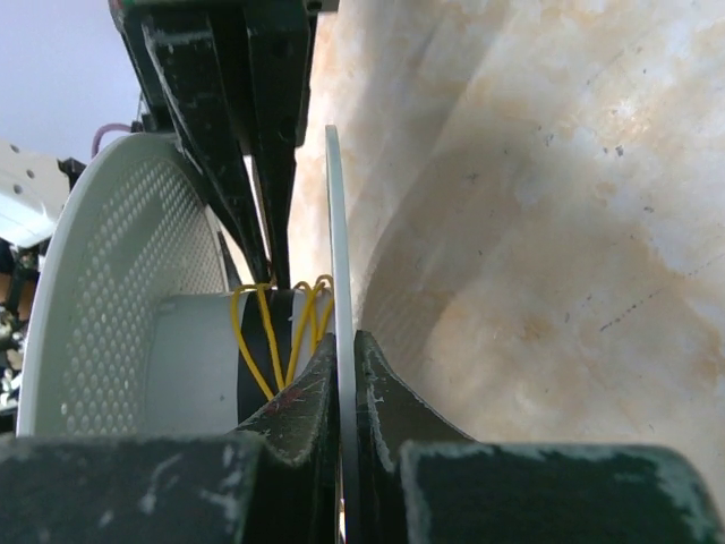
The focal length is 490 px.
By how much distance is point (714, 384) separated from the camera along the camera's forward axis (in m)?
0.143

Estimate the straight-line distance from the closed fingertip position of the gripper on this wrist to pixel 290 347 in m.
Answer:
0.025

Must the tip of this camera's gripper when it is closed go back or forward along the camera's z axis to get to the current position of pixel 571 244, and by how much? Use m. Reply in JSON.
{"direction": "forward", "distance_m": 0.030}

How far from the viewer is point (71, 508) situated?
0.030m

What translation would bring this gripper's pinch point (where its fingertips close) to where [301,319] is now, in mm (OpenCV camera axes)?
(-17, -6, 16)

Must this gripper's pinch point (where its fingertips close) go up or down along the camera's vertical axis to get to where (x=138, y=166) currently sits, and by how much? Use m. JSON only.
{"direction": "up", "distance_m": 0.055}

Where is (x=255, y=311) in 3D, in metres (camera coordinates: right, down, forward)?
(-0.037, 0.013, 0.169)

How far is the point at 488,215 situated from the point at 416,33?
10.4 cm

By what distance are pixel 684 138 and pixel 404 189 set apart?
13.1cm

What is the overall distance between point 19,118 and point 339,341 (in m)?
0.750

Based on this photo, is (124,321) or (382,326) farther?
(382,326)

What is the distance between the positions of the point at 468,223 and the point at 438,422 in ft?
0.487

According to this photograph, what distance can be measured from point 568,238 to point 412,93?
11.4 cm

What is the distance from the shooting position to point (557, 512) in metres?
0.030

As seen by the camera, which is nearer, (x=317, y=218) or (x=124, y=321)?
(x=124, y=321)

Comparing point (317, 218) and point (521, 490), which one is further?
point (317, 218)

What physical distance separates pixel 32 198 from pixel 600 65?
41.3 centimetres

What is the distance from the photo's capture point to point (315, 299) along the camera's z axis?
17.1 centimetres

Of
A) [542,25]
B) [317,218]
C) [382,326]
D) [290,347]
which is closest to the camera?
[290,347]

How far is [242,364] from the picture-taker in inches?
6.25

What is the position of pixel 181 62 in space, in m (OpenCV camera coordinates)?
(-0.061, -0.071, 0.166)

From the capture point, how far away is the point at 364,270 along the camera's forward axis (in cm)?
28.6

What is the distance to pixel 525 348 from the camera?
197 mm

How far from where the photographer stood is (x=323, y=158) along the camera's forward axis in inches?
12.52

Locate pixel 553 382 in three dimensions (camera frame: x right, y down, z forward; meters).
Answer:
(0.073, 0.042, 0.186)

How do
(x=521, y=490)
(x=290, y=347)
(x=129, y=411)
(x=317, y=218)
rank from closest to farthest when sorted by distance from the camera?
(x=521, y=490) → (x=129, y=411) → (x=290, y=347) → (x=317, y=218)

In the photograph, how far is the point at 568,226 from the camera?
0.589 feet
